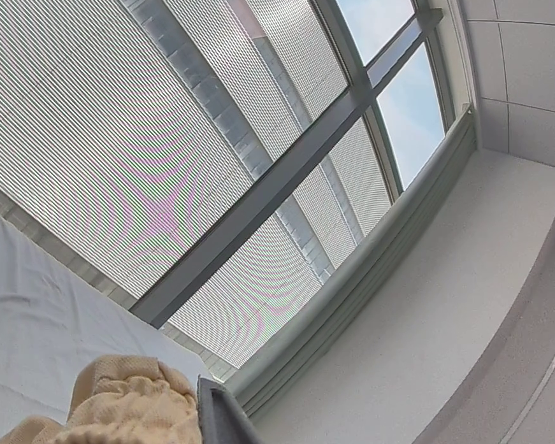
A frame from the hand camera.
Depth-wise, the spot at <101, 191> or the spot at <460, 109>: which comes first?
The nearer to the camera, of the spot at <101, 191> and the spot at <460, 109>, is the spot at <101, 191>.
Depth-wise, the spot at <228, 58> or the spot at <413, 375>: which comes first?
The nearer to the camera, of the spot at <228, 58> and the spot at <413, 375>, is the spot at <228, 58>.
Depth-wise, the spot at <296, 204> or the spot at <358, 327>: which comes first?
The nearer to the camera, of the spot at <296, 204> and the spot at <358, 327>, is the spot at <296, 204>.
